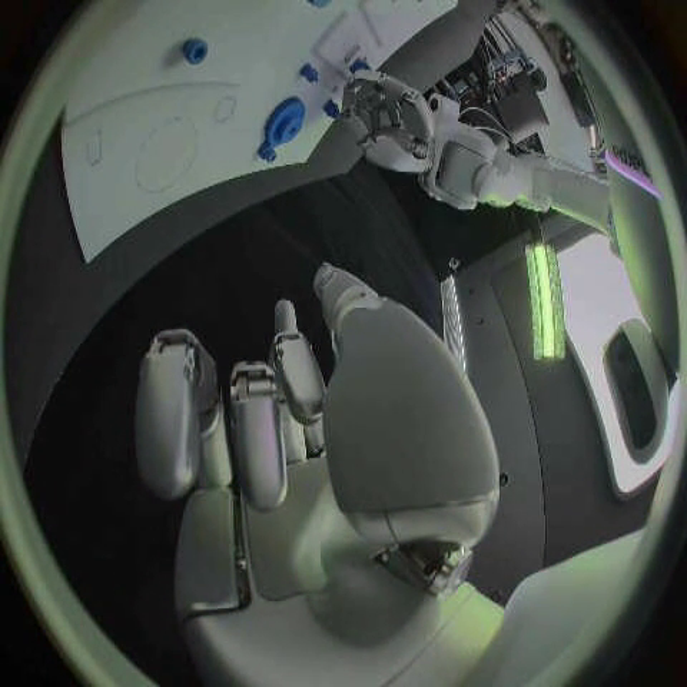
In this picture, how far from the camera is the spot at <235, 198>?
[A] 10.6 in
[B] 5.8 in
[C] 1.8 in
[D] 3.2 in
A
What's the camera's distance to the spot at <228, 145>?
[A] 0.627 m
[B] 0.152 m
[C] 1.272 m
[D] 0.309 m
B
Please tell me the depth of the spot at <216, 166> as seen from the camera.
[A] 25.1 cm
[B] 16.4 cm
B
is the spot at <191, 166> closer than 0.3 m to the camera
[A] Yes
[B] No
A
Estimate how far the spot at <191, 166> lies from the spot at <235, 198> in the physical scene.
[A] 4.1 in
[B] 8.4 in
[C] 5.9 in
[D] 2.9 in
C
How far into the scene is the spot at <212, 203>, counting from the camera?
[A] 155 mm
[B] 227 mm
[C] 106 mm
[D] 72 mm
B
